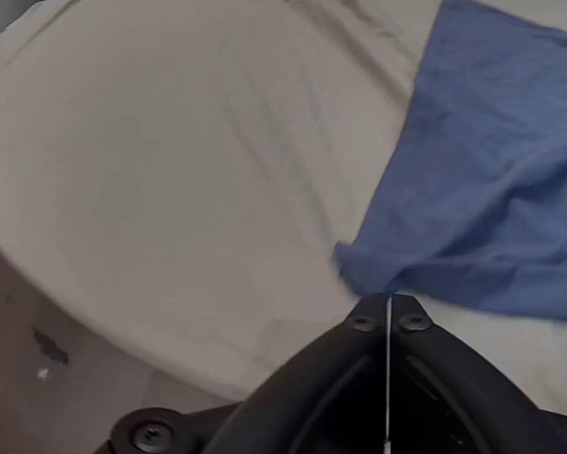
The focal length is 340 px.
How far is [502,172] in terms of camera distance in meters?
0.226

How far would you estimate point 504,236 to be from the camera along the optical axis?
0.201 m

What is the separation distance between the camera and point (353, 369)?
7.8 cm

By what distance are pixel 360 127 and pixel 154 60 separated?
0.849 ft

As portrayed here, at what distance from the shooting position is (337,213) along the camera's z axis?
237 mm

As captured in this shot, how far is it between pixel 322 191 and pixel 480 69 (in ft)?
0.779

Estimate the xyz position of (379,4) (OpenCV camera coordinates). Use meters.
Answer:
(0.121, -0.310, 0.399)

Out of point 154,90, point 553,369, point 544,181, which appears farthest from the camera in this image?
point 154,90

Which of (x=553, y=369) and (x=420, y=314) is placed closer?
(x=420, y=314)

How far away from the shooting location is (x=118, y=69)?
35.8 cm

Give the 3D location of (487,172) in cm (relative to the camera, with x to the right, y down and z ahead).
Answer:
(15.6, -3.8, 23.0)

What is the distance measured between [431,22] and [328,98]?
8.81 inches

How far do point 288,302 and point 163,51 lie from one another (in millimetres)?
328

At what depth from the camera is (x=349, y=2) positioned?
402mm

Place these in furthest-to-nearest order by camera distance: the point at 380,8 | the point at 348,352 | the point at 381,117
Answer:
the point at 380,8
the point at 381,117
the point at 348,352

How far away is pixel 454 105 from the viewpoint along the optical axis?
0.891 feet

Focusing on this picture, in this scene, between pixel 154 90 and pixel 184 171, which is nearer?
pixel 184 171

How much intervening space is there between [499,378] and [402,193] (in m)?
0.189

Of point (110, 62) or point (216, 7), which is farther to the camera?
point (216, 7)

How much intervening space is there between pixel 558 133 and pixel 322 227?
0.781ft

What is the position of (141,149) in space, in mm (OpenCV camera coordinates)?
(-128, -60, 290)

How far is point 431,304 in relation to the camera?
199 millimetres

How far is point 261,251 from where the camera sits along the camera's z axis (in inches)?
9.10
